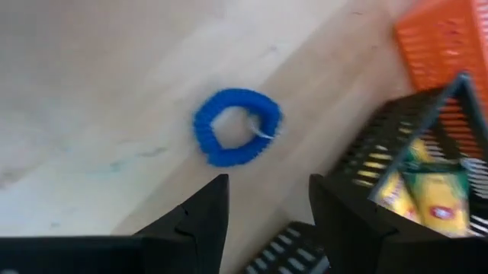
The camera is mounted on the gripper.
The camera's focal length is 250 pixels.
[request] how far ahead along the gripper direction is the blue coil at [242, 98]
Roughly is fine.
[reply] approximately 4 cm
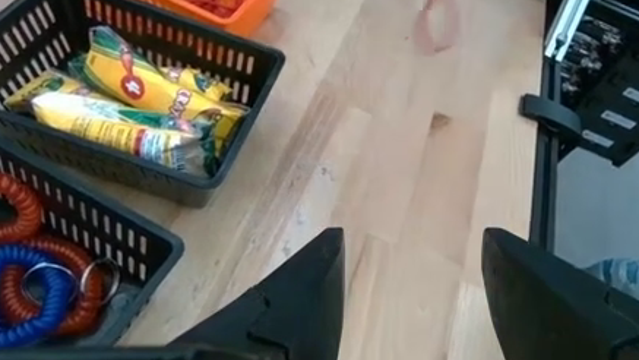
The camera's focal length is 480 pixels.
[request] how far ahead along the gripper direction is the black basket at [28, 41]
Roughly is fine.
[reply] approximately 19 cm
